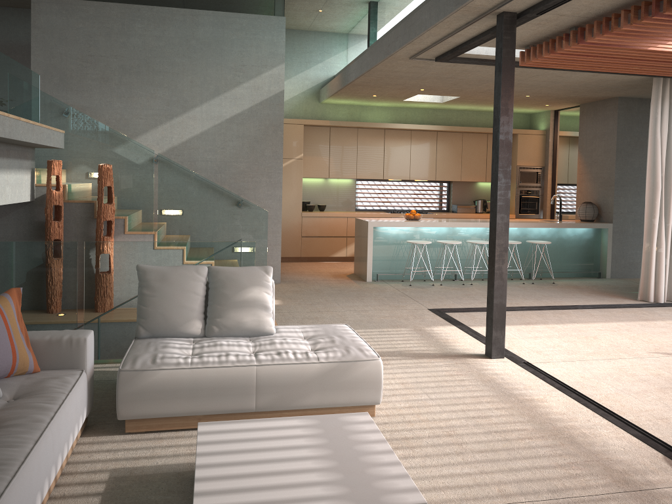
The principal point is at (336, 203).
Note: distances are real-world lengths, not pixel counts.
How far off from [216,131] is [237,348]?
4825 millimetres

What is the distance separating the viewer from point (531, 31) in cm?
549

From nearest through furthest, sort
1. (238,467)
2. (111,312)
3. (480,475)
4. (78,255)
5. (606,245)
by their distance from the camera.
(238,467) < (480,475) < (111,312) < (78,255) < (606,245)

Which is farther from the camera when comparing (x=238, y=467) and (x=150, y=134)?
(x=150, y=134)

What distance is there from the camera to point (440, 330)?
5900 mm

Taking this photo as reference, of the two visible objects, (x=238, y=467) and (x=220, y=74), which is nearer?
(x=238, y=467)

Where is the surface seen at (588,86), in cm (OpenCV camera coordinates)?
(370, -170, 849)

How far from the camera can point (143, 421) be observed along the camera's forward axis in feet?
11.1

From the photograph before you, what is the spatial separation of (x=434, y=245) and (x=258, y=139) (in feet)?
10.3

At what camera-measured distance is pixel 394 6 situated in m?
8.22

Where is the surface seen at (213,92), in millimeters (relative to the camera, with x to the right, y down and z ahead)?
(-1695, -1530, 8034)

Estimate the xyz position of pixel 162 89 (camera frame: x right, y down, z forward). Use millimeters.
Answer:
(-2362, -1548, 7893)

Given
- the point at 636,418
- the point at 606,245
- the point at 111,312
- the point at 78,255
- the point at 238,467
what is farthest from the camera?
the point at 606,245

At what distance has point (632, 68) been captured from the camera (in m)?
6.14

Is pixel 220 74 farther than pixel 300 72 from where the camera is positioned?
No

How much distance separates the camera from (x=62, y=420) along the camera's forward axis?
274 cm

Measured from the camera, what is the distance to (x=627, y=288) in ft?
28.2

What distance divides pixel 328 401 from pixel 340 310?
10.2ft

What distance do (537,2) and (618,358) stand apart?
316 centimetres

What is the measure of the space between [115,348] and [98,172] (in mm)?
2392

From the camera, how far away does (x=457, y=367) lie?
4.74 metres

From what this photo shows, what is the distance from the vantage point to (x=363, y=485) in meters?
2.39

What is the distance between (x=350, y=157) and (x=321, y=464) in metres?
8.49
